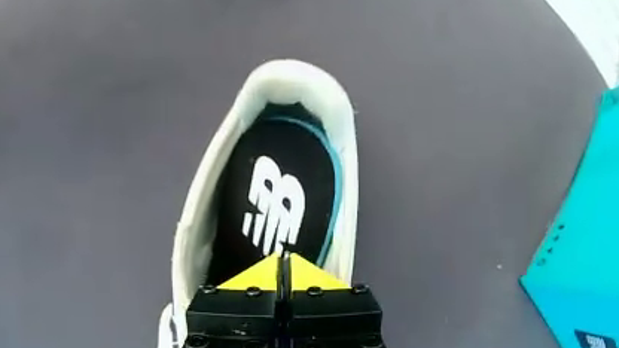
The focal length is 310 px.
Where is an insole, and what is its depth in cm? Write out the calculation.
Position in the image: (280, 188)
Edges: (219, 190), (337, 205)
Apparent size = √((337 - 219)² + (205 - 190)²) = 119 px
Actual size ≈ 5.4 cm
Distance from the camera = focal length × actual size / apparent size = 310 × 5.4 / 119 = 14.1 cm
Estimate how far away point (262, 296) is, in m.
0.081
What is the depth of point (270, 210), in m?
0.137
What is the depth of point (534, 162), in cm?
23.2
